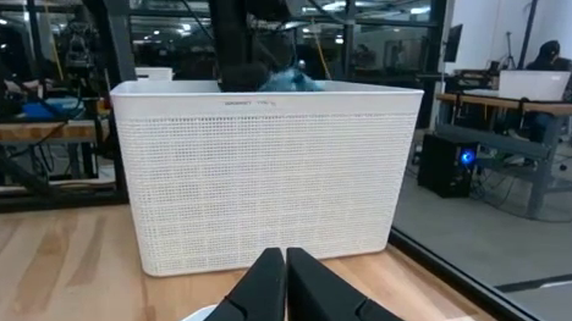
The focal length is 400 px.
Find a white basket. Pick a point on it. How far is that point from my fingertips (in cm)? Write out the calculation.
Where the fingertips would meet: pixel (293, 273), depth: about 10.9 cm
White basket: pixel (265, 169), depth: about 45.6 cm
Ahead = object depth - fingertip depth = 45.6 - 10.9 = 34.7 cm
Right of the fingertips: about 0.2 cm
Down from the fingertips: about -6.0 cm
Straight-line distance = sqrt(ahead^2 + right^2 + down^2) = sqrt(34.7^2 + 0.2^2 + (-6.0)^2) = 35.2 cm
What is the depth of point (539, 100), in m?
2.817
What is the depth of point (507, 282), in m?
2.225
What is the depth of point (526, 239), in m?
2.750
